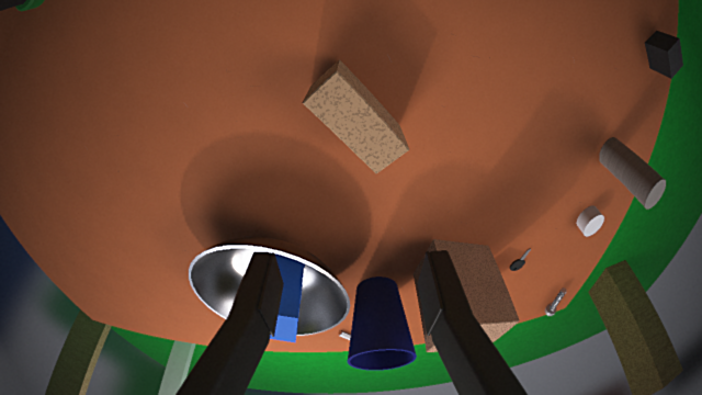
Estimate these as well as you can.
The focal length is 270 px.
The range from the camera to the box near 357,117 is 153 mm.
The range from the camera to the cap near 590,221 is 239 mm.
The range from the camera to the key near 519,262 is 302 mm.
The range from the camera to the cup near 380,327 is 250 mm.
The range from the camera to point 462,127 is 199 mm.
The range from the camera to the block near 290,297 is 240 mm.
